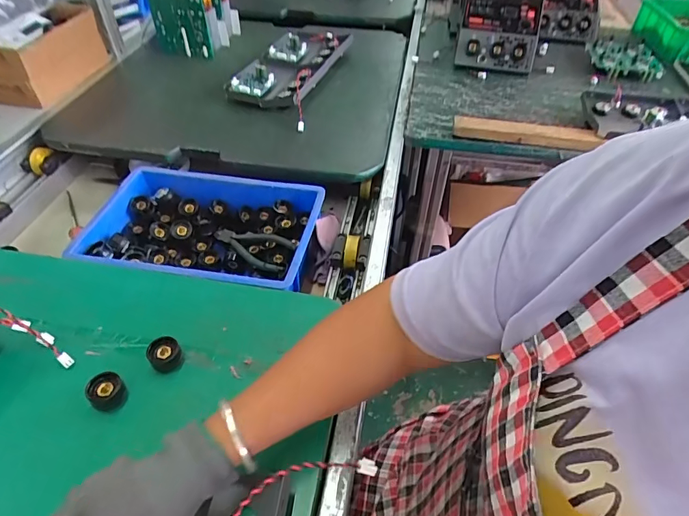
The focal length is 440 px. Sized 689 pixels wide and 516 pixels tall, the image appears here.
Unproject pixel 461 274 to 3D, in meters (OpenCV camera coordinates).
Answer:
(0.080, 0.011, 0.300)

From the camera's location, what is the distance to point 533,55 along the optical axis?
903 millimetres

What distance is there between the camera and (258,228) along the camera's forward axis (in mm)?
666

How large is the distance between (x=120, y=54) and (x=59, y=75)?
0.646 ft

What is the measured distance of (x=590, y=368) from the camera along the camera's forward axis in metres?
0.22

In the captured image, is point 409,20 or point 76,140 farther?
point 409,20

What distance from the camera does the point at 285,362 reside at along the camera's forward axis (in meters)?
0.34

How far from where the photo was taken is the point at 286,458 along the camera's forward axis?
1.287ft

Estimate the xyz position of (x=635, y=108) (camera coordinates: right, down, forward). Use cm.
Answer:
(51.1, -26.4, 77.3)

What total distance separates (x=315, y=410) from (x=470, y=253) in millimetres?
171

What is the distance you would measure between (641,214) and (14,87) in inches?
37.57

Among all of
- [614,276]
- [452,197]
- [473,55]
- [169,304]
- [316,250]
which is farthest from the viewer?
[452,197]

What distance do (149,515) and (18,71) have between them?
790 mm

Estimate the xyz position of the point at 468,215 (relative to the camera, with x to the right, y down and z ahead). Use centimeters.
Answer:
(32.3, -11.1, 114.7)

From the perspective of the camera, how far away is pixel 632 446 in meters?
0.20

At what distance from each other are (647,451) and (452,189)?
0.95m

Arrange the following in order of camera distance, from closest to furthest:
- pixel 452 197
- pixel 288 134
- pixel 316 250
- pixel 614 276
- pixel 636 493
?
pixel 636 493, pixel 614 276, pixel 316 250, pixel 288 134, pixel 452 197

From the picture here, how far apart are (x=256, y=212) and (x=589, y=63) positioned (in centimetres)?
80.2

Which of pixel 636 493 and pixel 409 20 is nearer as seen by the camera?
pixel 636 493

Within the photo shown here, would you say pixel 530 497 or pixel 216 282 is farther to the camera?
pixel 216 282

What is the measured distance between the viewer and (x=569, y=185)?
9.57 inches

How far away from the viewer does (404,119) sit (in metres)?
0.79

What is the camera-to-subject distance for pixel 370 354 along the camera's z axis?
0.35 m
